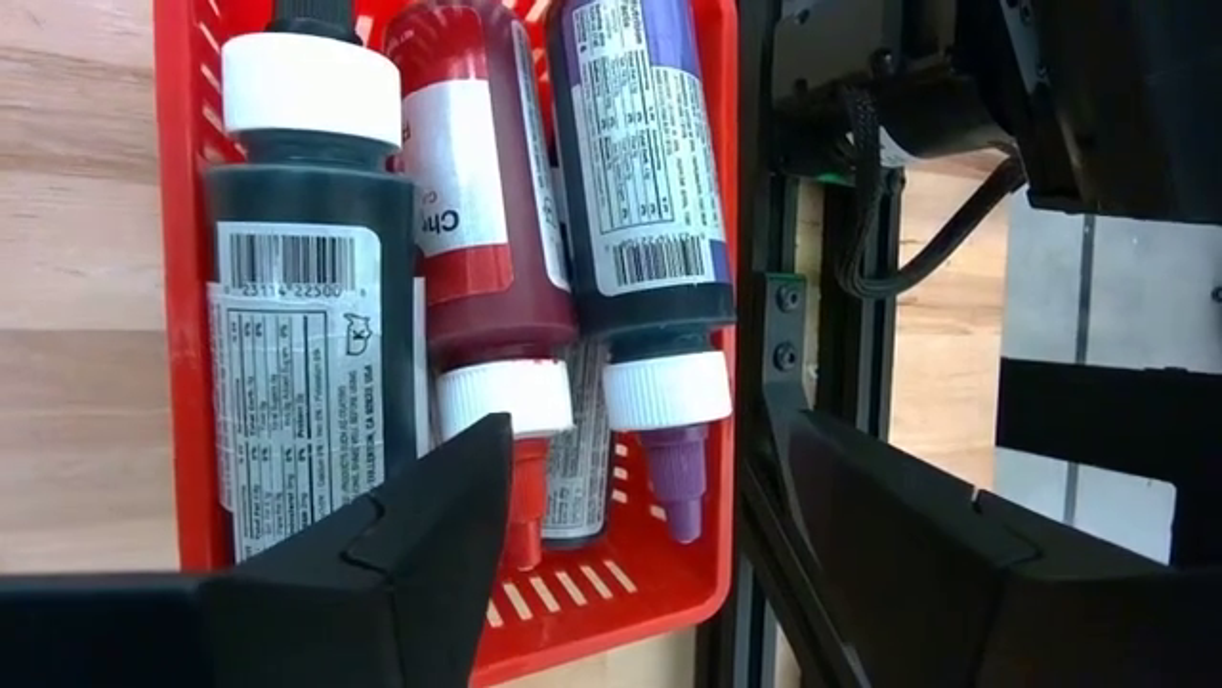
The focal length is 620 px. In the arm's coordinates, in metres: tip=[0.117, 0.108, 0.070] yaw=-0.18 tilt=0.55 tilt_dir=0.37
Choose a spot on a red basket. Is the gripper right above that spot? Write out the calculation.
Red basket: pixel (613, 593)
Spot straight below the gripper: (608, 420)
Error right in the image ~ 0.011 m
Error up in the image ~ -0.047 m
Image right, in the arm's axes = (cos(yaw), sin(yaw)) = (cos(-0.18), sin(-0.18)) = (0.984, -0.179)
Image up, in the arm's axes = (-sin(yaw), cos(yaw)) = (0.179, 0.984)
Move = error right * image right + error up * image up = 0.011 * (0.984, -0.179) + (-0.047) * (0.179, 0.984) = (0.002, -0.048) m
Target = tip + move = (0.117, 0.108) + (0.002, -0.048) = (0.119, 0.060) m
Distance to move = sqrt(0.002**2 + (-0.048)**2) = 0.048 m
Lined up (within 0.02 m)? 0.048 >= 0.02, so no
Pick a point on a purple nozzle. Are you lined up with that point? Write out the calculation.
Purple nozzle: pixel (673, 446)
Spot straight below the gripper: (608, 420)
Error right in the image ~ 0.013 m
Error up in the image ~ -0.006 m
Image right, in the arm's axes = (cos(yaw), sin(yaw)) = (cos(-0.18), sin(-0.18)) = (0.984, -0.179)
Image up, in the arm's axes = (-sin(yaw), cos(yaw)) = (0.179, 0.984)
Move = error right * image right + error up * image up = 0.013 * (0.984, -0.179) + (-0.006) * (0.179, 0.984) = (0.012, -0.008) m
Target = tip + move = (0.117, 0.108) + (0.012, -0.008) = (0.129, 0.100) m
Distance to move = sqrt(0.012**2 + (-0.008)**2) = 0.014 m
Lined up (within 0.02 m)? 0.014 < 0.02, so yes
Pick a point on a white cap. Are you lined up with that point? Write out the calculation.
White cap: pixel (669, 392)
Spot straight below the gripper: (608, 420)
Error right in the image ~ 0.011 m
Error up in the image ~ 0.006 m
Image right, in the arm's axes = (cos(yaw), sin(yaw)) = (cos(-0.18), sin(-0.18)) = (0.984, -0.179)
Image up, in the arm's axes = (-sin(yaw), cos(yaw)) = (0.179, 0.984)
Move = error right * image right + error up * image up = 0.011 * (0.984, -0.179) + 0.006 * (0.179, 0.984) = (0.012, 0.004) m
Target = tip + move = (0.117, 0.108) + (0.012, 0.004) = (0.129, 0.112) m
Distance to move = sqrt(0.012**2 + 0.004**2) = 0.013 m
Lined up (within 0.02 m)? 0.013 < 0.02, so yes
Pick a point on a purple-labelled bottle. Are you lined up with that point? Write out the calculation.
Purple-labelled bottle: pixel (634, 136)
Spot straight below the gripper: (608, 420)
Error right in the image ~ 0.006 m
Error up in the image ~ 0.059 m
Image right, in the arm's axes = (cos(yaw), sin(yaw)) = (cos(-0.18), sin(-0.18)) = (0.984, -0.179)
Image up, in the arm's axes = (-sin(yaw), cos(yaw)) = (0.179, 0.984)
Move = error right * image right + error up * image up = 0.006 * (0.984, -0.179) + 0.059 * (0.179, 0.984) = (0.016, 0.057) m
Target = tip + move = (0.117, 0.108) + (0.016, 0.057) = (0.133, 0.165) m
Distance to move = sqrt(0.016**2 + 0.057**2) = 0.059 m
Lined up (within 0.02 m)? 0.059 >= 0.02, so no
